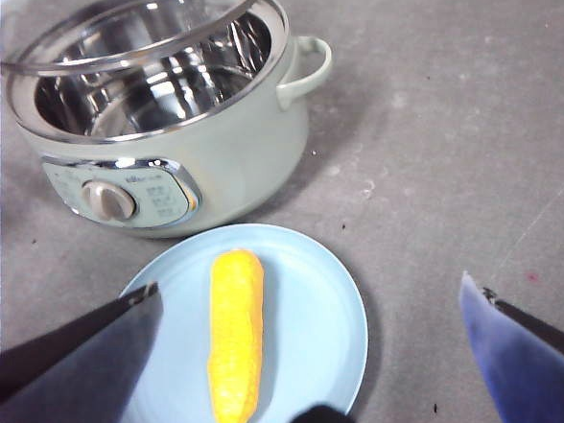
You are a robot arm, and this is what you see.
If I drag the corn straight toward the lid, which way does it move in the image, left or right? left
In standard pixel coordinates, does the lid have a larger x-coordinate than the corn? no
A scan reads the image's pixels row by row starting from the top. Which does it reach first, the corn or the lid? the lid
